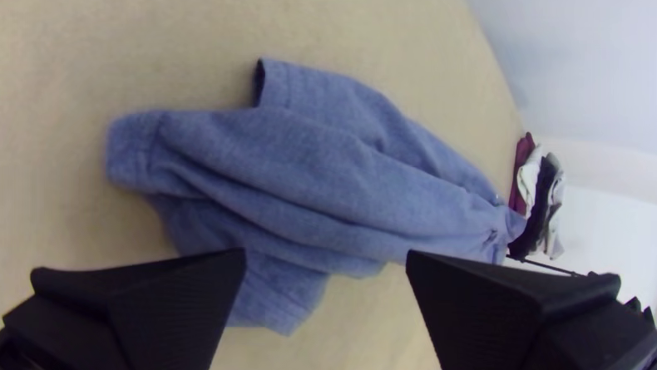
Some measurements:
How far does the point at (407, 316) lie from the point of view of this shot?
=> 312 mm
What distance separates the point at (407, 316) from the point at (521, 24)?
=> 594 mm
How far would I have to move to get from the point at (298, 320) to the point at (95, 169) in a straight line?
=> 127 mm
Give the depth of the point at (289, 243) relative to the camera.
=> 135 mm
